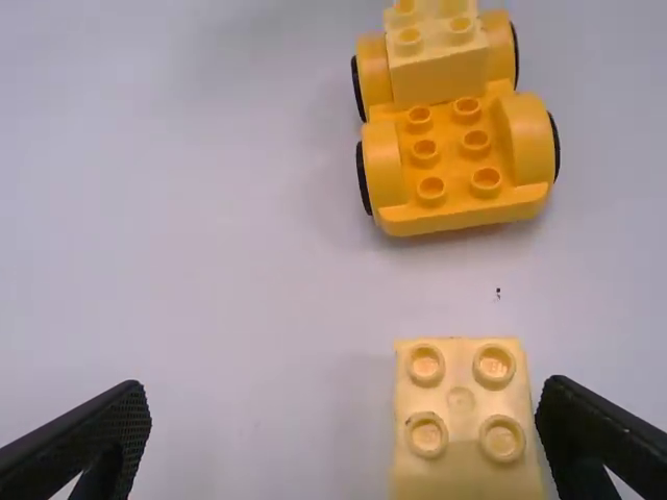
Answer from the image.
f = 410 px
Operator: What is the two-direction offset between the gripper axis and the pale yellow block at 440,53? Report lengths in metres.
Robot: Go 0.031 metres to the right and 0.073 metres up.
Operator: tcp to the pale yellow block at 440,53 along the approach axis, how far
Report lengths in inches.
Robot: Around 3.0 inches forward.
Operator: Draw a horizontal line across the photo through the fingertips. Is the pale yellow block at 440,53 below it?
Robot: No.
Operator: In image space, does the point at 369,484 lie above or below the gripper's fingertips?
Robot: The point at 369,484 appears below the gripper's fingertips in the image.
